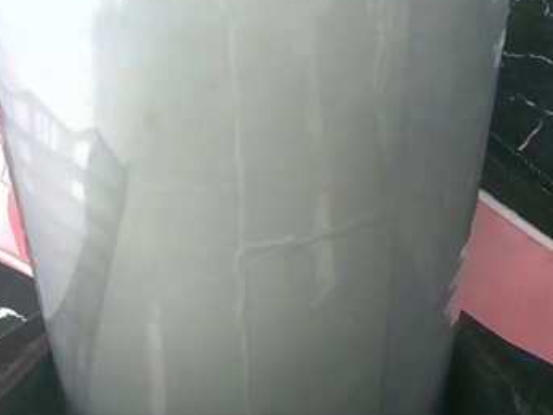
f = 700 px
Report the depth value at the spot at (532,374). Its depth is about 9 centimeters.
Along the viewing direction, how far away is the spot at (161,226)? The depth is 7 centimeters.
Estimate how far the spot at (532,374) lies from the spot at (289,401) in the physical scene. About 4 centimeters apart.
